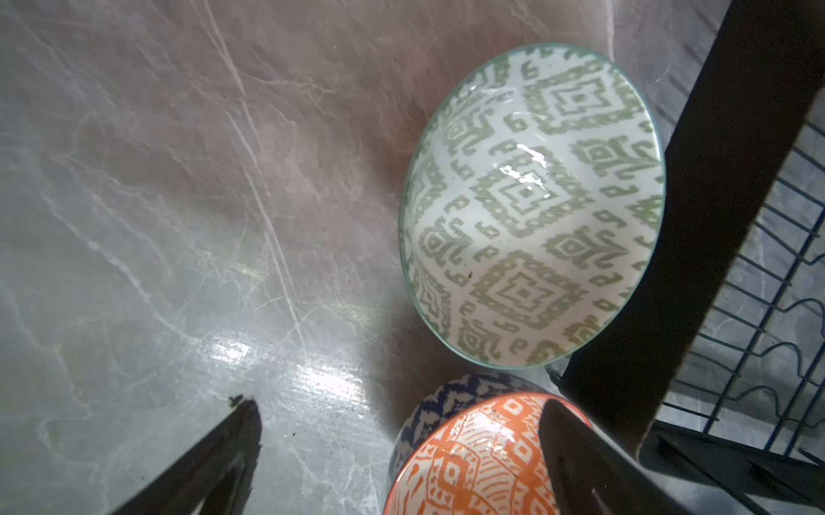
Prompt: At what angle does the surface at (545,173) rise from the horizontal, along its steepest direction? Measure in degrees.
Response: 34 degrees.

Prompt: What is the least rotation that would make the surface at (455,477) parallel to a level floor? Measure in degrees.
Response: 27 degrees.

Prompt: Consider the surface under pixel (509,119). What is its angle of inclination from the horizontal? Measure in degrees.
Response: 51 degrees.

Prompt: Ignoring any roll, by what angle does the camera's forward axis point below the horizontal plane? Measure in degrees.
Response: 69 degrees.

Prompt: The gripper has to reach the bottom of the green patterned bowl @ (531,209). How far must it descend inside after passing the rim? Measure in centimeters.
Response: 4.8 cm.

